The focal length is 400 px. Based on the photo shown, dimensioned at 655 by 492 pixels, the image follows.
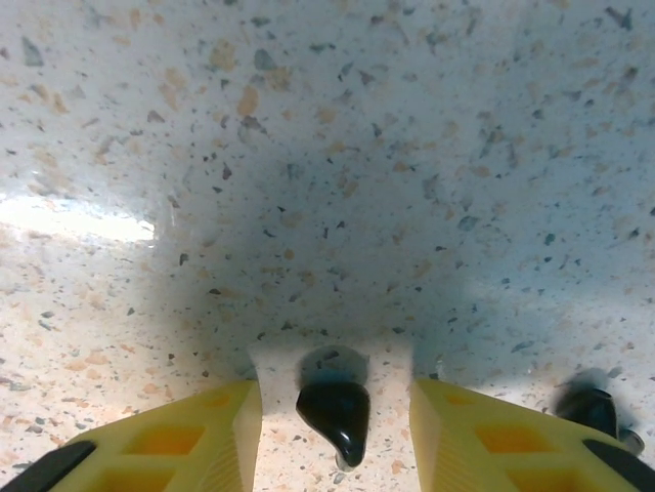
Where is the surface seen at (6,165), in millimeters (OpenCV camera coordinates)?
(-52, -14, 64)

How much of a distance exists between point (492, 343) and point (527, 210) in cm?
3.3

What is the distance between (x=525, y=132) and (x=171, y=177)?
0.06m

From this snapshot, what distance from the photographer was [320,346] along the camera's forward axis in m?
0.09

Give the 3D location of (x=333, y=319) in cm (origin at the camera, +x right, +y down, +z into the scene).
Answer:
(0.1, 1.4, 8.4)

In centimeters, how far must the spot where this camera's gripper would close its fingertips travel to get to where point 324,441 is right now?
1.8

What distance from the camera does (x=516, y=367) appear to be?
9.5 centimetres

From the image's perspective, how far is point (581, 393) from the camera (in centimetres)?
9.9

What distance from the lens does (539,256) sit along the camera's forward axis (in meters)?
0.08

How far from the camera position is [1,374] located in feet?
0.28

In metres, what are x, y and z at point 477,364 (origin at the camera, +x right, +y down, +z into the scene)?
(0.035, 0.027, 0.093)

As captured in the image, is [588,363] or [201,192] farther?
[588,363]

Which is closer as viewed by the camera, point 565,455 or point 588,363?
point 565,455

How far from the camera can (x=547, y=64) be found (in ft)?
0.20

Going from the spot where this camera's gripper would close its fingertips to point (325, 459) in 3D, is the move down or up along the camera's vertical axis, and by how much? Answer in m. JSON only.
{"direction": "down", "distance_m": 0.021}

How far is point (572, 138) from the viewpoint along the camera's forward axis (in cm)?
6.9

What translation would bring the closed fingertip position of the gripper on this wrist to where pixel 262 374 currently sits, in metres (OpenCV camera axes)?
(-0.016, -0.007, -0.004)

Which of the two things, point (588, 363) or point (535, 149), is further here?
point (588, 363)

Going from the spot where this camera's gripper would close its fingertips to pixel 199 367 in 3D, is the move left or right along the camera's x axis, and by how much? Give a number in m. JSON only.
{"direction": "left", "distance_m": 0.030}

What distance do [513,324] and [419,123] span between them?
0.05 m

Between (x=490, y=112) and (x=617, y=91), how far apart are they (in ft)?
0.07

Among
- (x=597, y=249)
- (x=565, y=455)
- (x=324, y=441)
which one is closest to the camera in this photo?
(x=565, y=455)

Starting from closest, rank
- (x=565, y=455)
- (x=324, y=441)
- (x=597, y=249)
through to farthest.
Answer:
1. (x=565, y=455)
2. (x=597, y=249)
3. (x=324, y=441)

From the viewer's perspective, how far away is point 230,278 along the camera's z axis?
7.7cm

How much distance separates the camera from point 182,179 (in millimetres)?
67

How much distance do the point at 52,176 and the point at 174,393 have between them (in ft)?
0.17

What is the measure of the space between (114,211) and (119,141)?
12mm
